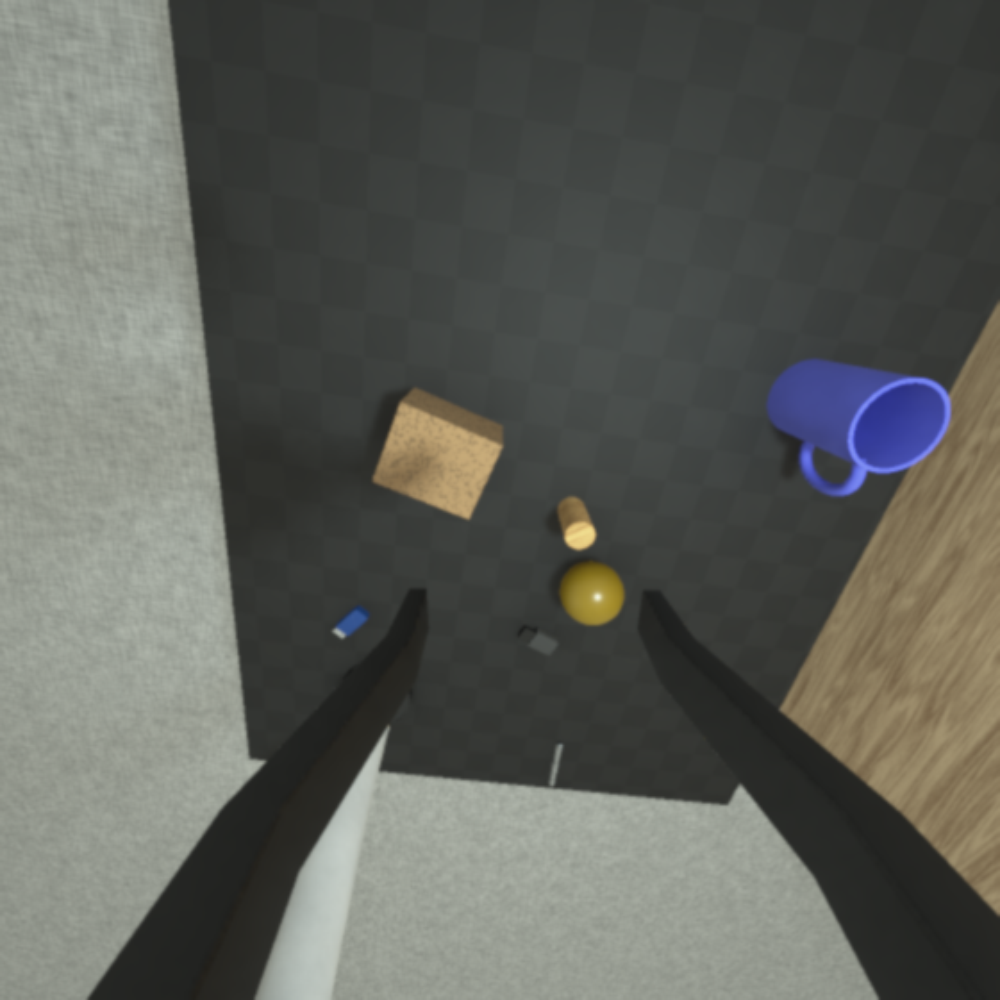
> Should the hand be moved left or right to match up with the box at x=440, y=452?
left
> how much sideways and how much vertical for the gripper to target the plug at x=350, y=622
Use m. No need to be exact.
0.19m left, 0.25m down
> Please report the left/right offset of the mug at x=834, y=409 from the gripper. Use m. No need to be exact.
0.25m right
> How far is the cylinder at x=575, y=524 laterally from where the fingertips are in m? No need to be exact.
0.06m right
> How far apart sideways are the gripper tips and the plug at x=538, y=640, and in what direction in m? No need to be exact.
0.03m right
> Needed: the hand-frame displacement taking the fingertips to the surface at x=574, y=268. Use m. No need to be exact.
0.05m right, 0.12m up, 0.32m forward
